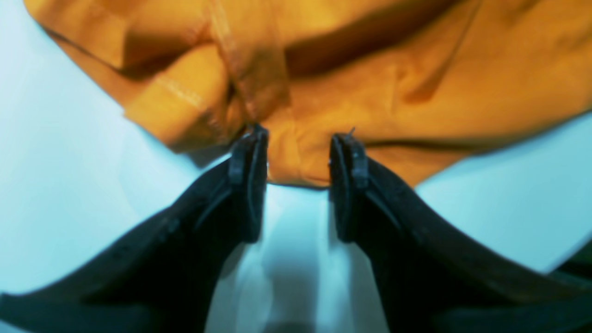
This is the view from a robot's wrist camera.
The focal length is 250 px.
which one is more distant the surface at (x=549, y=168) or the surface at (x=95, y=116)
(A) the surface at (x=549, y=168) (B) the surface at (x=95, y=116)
A
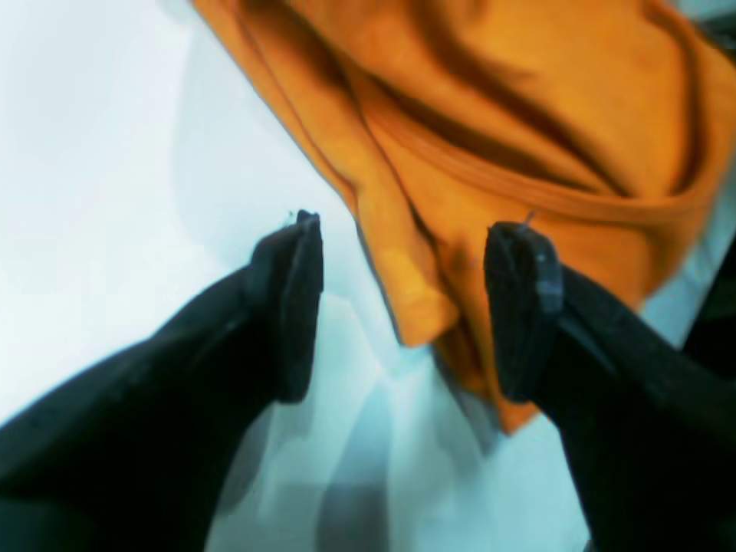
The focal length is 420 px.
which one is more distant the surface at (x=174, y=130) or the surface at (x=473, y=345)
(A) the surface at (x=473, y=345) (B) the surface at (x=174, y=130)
A
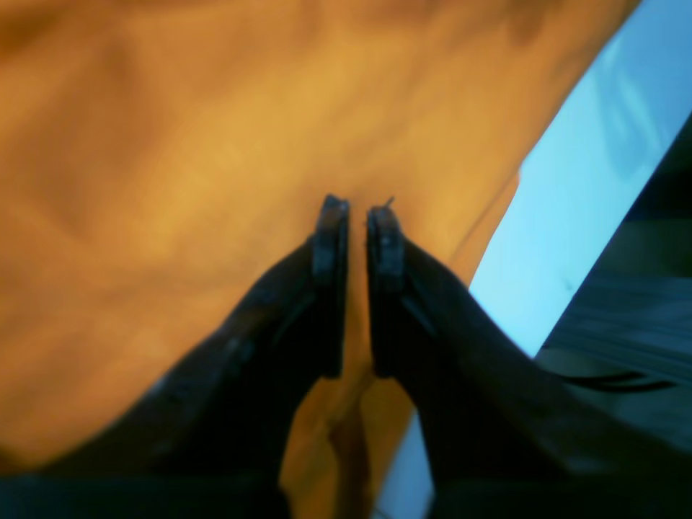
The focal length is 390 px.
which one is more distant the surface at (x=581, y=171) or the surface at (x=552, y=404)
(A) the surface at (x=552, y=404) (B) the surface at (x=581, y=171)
B
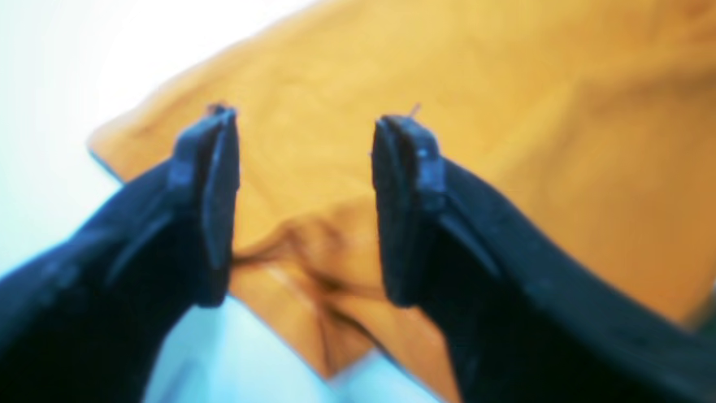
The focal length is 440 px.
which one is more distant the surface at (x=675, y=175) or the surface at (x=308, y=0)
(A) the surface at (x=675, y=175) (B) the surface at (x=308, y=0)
A
